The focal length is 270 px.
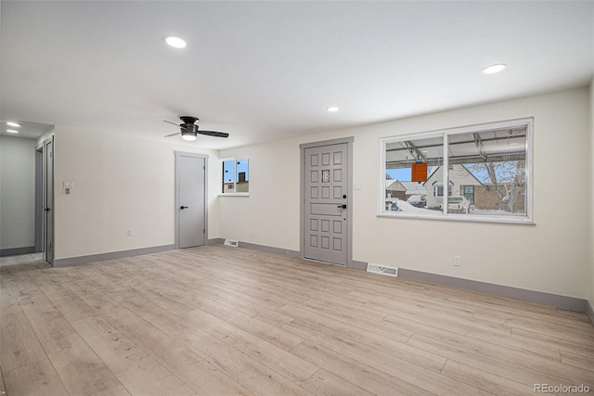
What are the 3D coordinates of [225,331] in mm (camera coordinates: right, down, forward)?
(-669, 1259, 2561)

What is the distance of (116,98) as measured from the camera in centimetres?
351

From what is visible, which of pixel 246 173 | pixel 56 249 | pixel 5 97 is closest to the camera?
pixel 5 97

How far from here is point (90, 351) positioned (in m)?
2.22

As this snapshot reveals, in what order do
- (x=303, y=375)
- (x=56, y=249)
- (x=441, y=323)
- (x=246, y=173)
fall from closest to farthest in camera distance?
(x=303, y=375)
(x=441, y=323)
(x=56, y=249)
(x=246, y=173)

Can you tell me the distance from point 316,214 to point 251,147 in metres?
2.44

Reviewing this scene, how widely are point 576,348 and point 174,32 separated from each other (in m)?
4.18

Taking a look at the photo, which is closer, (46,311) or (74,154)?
(46,311)

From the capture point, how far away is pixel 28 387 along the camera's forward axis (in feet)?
5.96

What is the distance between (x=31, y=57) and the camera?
2.43m

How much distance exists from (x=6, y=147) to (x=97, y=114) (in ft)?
11.7

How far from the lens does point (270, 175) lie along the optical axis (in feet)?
20.4

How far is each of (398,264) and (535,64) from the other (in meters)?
3.01

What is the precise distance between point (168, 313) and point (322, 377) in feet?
6.14

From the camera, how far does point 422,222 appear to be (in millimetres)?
4148

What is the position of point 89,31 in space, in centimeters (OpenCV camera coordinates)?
(-157, -126, 206)

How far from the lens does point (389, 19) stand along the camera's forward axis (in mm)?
1928

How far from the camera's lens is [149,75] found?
282 cm

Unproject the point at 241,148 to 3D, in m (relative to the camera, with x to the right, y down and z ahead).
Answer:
(-1.39, -1.24, 6.84)

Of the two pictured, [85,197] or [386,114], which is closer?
[386,114]

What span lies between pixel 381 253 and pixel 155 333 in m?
3.43

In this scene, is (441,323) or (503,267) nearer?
(441,323)

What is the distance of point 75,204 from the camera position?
5035mm
